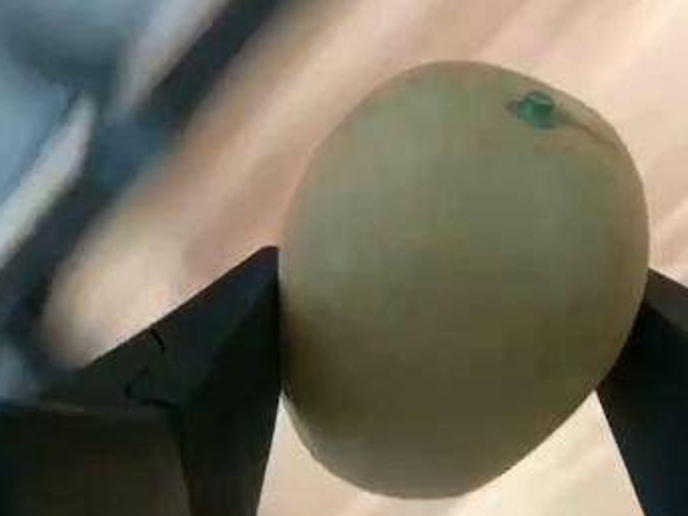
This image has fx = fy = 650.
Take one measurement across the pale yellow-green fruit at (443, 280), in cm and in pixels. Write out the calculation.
Real size ≈ 4.7 cm
Edges: (281, 280), (644, 280)
Size in the image = 644 - 281 = 363 px
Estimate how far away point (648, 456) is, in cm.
8.2
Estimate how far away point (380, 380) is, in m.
0.081
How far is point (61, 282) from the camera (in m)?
0.282
